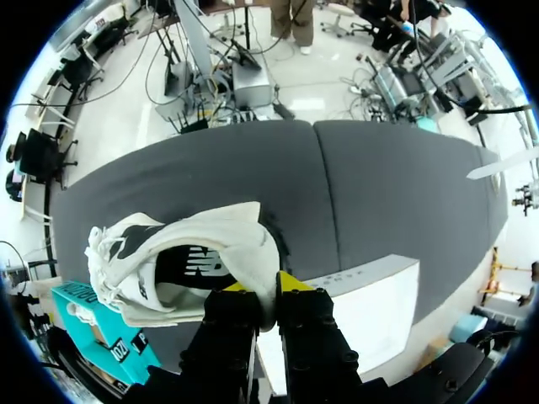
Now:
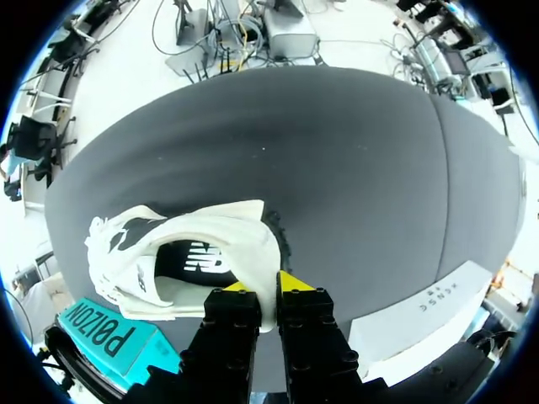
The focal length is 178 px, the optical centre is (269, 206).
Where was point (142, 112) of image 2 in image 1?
[135, 154]
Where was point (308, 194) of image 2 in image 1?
[207, 197]
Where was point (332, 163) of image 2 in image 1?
[220, 181]
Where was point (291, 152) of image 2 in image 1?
[200, 177]
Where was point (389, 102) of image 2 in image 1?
[264, 139]
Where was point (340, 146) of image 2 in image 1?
[225, 171]
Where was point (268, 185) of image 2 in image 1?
[188, 193]
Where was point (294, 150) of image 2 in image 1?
[201, 175]
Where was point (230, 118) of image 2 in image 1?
[175, 161]
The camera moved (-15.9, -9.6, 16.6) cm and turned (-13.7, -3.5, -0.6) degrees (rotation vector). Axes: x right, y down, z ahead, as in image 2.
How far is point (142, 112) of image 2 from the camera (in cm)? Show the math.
In image 1: (135, 154)
Lens distortion: too large to triangulate
Estimated depth ~ 18.8 cm
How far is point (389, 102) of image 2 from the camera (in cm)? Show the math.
In image 1: (264, 139)
Lens distortion: too large to triangulate
Estimated depth ~ 17.8 cm
